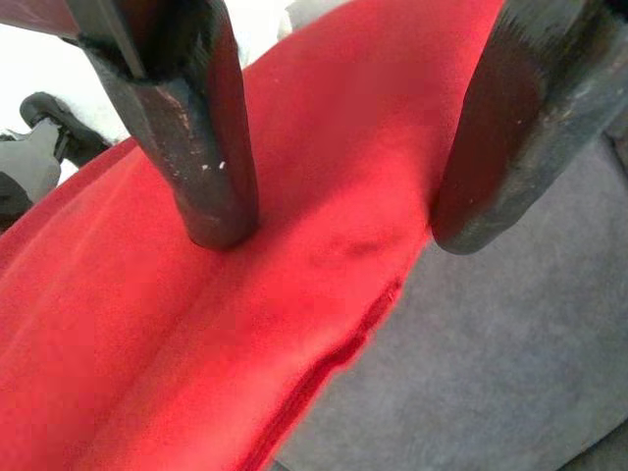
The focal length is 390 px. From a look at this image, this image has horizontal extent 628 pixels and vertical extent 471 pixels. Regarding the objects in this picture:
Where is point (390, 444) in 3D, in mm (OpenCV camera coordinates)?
(83, 231, 437)

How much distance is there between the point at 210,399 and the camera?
2.80 inches

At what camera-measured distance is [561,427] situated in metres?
0.479

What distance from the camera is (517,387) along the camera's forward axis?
42.9 cm

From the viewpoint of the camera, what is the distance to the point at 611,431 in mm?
512

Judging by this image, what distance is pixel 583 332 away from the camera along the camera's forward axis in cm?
41.8

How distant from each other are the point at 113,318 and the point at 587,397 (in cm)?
55.6

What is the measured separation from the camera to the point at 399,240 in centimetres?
8.6

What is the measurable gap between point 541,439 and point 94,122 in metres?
0.818

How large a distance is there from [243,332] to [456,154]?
0.055 meters

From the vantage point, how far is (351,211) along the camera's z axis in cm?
8.2

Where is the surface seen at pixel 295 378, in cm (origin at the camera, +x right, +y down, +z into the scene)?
(-0.4, 2.6, 7.4)

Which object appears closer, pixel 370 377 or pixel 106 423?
pixel 106 423

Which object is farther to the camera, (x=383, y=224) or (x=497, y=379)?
(x=497, y=379)

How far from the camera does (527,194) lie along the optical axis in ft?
0.221

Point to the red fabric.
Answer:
[147,343]

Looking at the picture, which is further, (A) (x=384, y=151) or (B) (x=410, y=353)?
(B) (x=410, y=353)

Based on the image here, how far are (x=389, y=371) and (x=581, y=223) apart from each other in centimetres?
23.8
